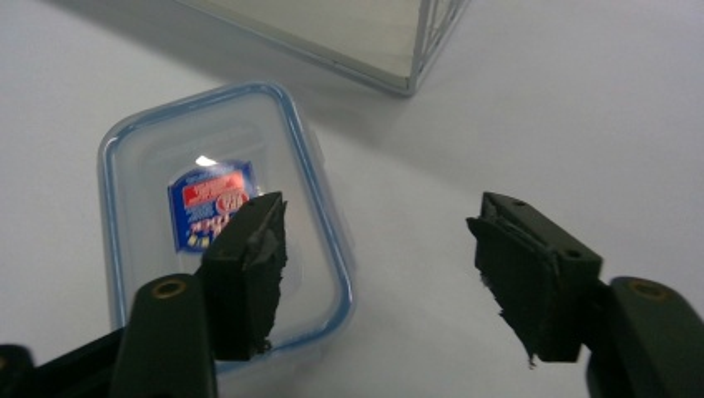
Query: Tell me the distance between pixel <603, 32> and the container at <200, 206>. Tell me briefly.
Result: Roughly 26.4 cm.
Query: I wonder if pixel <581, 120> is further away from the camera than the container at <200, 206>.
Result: yes
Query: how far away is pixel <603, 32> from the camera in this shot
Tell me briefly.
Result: It's about 23.1 cm away.
